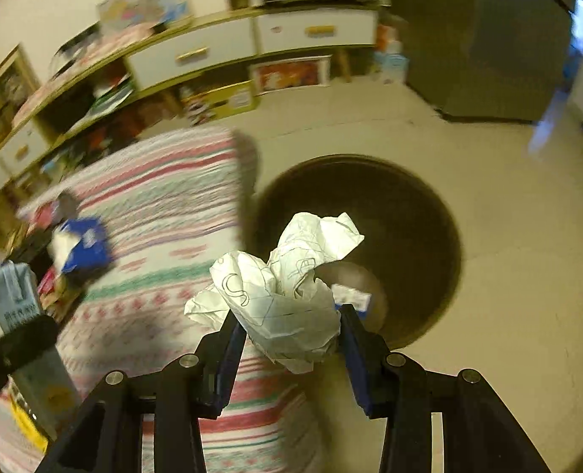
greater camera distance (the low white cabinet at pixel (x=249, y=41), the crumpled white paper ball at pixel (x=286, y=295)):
low white cabinet
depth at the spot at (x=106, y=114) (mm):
759
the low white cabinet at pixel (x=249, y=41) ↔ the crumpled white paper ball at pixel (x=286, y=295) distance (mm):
983
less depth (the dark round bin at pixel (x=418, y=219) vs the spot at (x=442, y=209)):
spot at (x=442, y=209)
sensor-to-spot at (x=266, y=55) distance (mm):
809
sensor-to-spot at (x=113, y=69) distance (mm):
694
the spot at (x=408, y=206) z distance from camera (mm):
342
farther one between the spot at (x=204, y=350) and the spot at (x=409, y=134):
spot at (x=409, y=134)
